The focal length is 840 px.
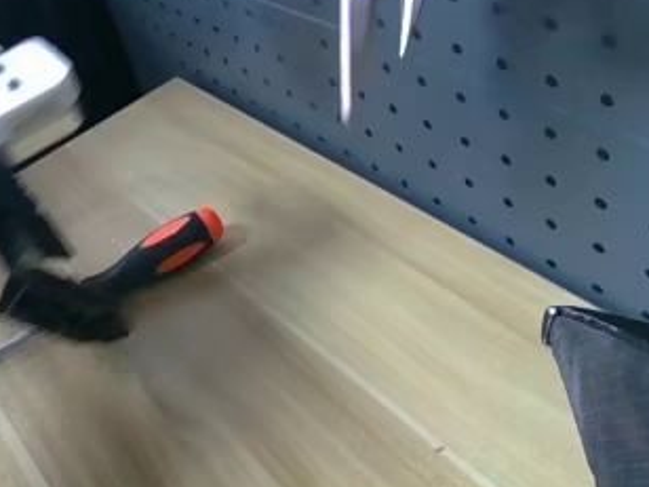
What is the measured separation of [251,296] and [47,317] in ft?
0.354

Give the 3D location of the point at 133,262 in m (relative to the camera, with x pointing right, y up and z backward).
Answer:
(-0.104, -0.010, -0.444)

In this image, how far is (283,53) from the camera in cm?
49.6

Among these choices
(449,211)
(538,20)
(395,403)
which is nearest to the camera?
(538,20)

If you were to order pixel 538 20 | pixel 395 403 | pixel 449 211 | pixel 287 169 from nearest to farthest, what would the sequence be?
pixel 538 20
pixel 395 403
pixel 449 211
pixel 287 169

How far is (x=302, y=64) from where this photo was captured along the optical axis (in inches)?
19.06

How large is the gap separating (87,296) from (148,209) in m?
0.125

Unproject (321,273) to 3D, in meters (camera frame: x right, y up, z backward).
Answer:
(-0.003, -0.016, -0.436)

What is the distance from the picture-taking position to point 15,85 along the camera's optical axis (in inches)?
12.80

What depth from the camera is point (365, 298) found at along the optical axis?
0.417 m

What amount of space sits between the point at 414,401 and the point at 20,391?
0.200 metres

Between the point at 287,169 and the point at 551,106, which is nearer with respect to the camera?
the point at 551,106

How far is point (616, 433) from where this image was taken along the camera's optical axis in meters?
0.095

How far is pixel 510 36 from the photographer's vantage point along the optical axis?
0.339 m

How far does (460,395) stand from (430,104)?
137mm

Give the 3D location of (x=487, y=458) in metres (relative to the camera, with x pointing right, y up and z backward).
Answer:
(0.063, -0.085, -0.340)

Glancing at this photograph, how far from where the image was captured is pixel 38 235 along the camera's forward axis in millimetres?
361

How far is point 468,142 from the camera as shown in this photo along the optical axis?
400 millimetres

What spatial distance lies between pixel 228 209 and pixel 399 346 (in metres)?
0.153

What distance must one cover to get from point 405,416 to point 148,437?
0.383ft

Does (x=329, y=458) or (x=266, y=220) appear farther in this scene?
(x=266, y=220)

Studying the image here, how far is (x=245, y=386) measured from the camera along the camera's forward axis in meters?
0.387
